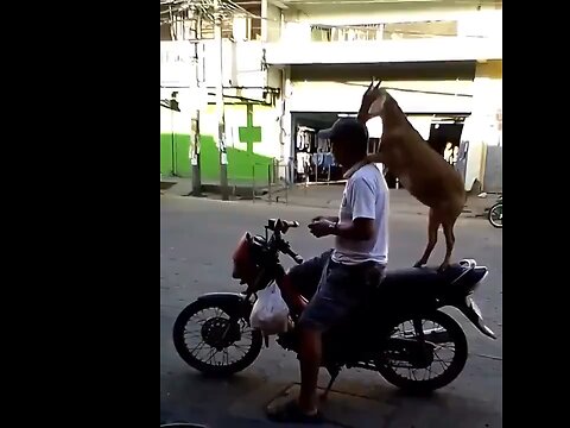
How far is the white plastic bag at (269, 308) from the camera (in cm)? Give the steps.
Edges: (273, 282), (273, 334)
Physical span ≈ 18.4 cm
Span in the image = 334 - 282 = 52 px
Focal length ≈ 680 px
Distance from the camera = focal length · physical span / span in the image = 680 · 18.4 / 52 = 240.6 cm
